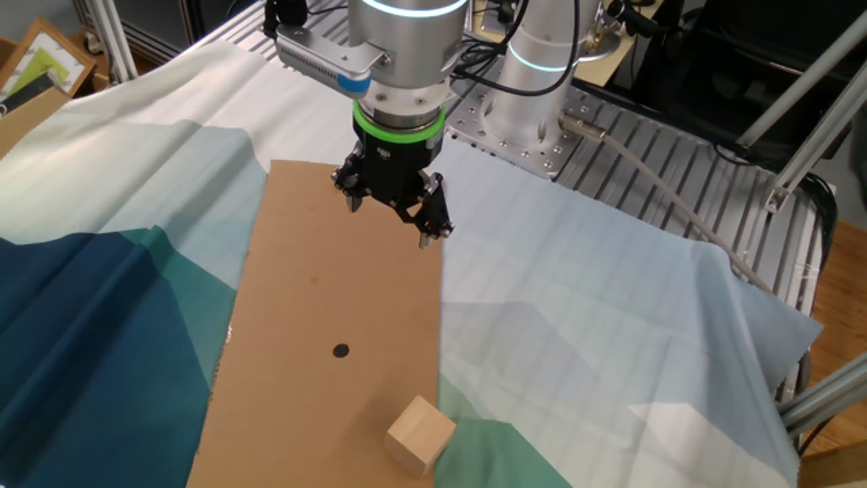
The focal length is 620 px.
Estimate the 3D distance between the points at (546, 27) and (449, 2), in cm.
54.4
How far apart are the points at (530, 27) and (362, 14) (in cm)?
56.3
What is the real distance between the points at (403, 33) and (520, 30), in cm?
57.9
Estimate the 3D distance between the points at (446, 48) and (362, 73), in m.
0.077
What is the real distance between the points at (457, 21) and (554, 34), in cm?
51.9
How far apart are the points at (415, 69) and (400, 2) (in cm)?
6.3
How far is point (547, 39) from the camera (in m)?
0.977
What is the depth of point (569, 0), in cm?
92.4
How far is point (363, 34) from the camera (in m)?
0.496
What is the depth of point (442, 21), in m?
0.479
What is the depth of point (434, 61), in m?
0.508
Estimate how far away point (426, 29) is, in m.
0.487
